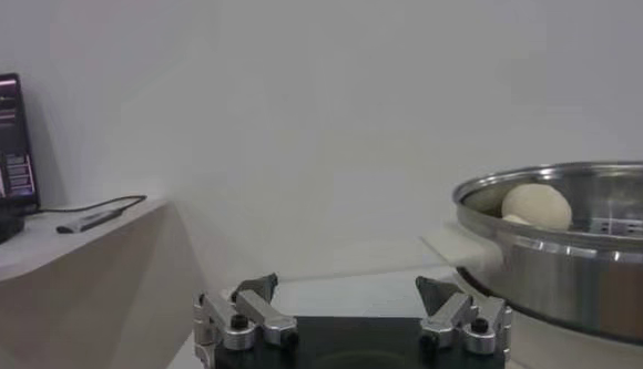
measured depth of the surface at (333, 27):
64 centimeters
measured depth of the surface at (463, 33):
63 centimeters
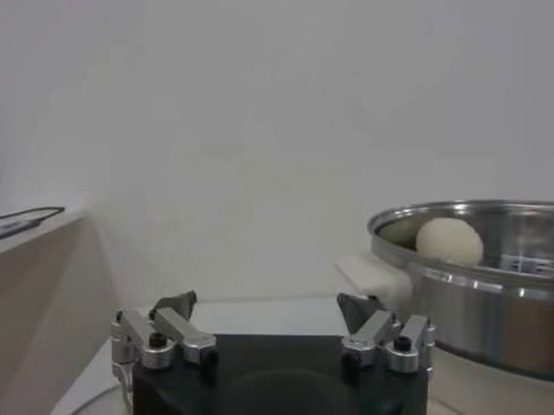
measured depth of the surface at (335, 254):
72 centimeters
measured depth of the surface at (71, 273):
72 centimeters
